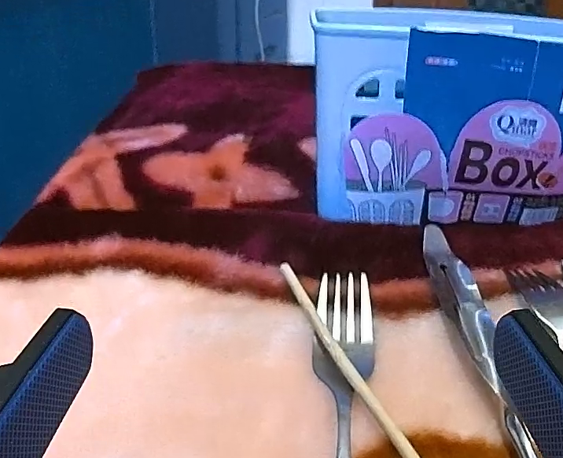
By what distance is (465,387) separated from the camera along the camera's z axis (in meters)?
0.166

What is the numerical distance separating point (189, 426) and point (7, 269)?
14.1cm

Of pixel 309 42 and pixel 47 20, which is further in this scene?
pixel 309 42

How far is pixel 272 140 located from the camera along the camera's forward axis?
1.169 feet

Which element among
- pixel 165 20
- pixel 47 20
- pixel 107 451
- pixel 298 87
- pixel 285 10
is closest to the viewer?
pixel 107 451

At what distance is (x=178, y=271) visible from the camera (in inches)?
8.99

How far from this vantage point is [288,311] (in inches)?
8.05

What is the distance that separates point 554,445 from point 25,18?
2.438ft

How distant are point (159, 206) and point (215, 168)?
0.153 ft

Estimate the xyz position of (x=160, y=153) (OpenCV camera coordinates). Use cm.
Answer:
(-8.7, -5.3, 33.7)

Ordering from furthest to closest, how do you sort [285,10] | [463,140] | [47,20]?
[285,10], [47,20], [463,140]

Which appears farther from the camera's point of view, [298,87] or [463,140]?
[298,87]

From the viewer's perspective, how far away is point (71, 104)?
0.726 metres

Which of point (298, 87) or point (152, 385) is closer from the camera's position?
point (152, 385)

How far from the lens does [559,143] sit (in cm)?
22.3

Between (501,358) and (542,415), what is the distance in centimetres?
2.4

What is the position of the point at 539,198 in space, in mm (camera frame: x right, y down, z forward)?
(146, -14, 248)

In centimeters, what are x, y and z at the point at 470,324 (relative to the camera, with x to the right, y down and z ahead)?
(7.6, 4.0, 18.5)

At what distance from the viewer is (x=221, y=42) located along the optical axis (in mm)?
1145

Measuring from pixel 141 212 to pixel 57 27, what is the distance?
0.550m

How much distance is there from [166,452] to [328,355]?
0.071m

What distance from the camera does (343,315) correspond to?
0.199 metres

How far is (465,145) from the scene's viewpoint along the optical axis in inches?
9.04
